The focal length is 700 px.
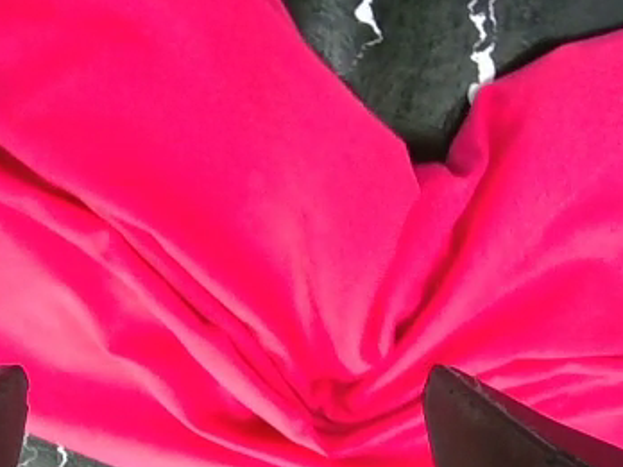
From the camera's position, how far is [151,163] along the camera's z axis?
216 mm

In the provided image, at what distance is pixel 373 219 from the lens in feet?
0.74

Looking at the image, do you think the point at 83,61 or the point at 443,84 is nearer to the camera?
the point at 83,61

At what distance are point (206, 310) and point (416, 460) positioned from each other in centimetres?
9.8

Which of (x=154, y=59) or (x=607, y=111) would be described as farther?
(x=607, y=111)

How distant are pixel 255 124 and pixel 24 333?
0.349 feet

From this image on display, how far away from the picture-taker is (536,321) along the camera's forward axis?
0.24 metres

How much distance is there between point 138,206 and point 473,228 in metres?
0.11

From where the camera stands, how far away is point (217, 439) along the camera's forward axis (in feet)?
0.78

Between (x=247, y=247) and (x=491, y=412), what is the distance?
12.1 cm

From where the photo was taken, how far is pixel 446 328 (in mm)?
237

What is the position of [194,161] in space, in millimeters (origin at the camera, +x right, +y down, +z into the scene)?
(-37, -22, 217)

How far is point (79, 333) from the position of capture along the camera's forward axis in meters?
0.23

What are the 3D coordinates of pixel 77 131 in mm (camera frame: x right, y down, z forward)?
(-71, -31, 210)

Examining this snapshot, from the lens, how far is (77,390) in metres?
0.24

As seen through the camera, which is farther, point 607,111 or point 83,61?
point 607,111

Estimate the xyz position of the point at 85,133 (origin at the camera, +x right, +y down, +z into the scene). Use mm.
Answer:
(-69, -31, 211)

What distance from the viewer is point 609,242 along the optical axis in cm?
23.9

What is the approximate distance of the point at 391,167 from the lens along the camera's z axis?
8.91 inches

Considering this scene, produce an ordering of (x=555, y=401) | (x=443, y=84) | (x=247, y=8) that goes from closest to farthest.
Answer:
(x=247, y=8) < (x=443, y=84) < (x=555, y=401)

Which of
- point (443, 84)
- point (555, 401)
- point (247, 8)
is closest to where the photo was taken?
point (247, 8)

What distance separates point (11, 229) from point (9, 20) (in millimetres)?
64

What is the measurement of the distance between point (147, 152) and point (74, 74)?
0.104 feet
